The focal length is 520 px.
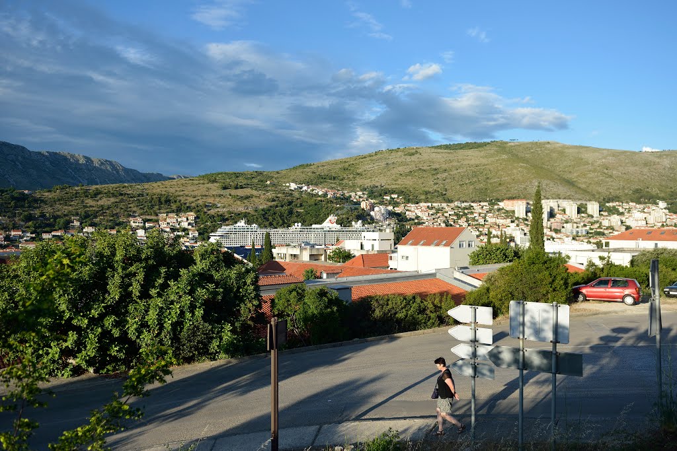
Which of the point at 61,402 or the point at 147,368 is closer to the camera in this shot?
the point at 147,368

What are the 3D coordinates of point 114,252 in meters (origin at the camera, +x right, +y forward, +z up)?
(-5.40, 12.58, -0.65)

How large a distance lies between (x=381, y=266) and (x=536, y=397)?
4297 cm

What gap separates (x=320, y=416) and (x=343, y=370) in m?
2.85

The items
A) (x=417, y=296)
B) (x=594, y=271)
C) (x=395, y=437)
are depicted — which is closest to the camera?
(x=395, y=437)

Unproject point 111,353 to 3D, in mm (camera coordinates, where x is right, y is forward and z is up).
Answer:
(-4880, 11195, -2756)

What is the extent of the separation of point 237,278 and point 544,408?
307 inches

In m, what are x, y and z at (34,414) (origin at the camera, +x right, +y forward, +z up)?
(-5.37, 9.20, -3.34)

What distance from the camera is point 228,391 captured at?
33.6 ft

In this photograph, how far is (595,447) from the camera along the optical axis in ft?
22.1

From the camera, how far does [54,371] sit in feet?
36.7

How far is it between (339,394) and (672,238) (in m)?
62.1

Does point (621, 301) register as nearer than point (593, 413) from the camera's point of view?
No

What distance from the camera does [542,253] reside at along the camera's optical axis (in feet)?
65.5

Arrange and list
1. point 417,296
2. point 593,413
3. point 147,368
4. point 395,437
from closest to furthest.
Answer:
point 147,368
point 395,437
point 593,413
point 417,296

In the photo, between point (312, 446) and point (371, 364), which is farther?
point (371, 364)

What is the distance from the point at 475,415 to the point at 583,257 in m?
48.3

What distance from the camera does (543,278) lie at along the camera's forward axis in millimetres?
18844

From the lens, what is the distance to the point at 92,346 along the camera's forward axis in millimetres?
10883

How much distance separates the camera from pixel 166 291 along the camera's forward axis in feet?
39.5

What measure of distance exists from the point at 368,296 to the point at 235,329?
17.9 ft

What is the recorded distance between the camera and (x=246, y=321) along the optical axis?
13.4m

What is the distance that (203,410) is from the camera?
30.0 feet
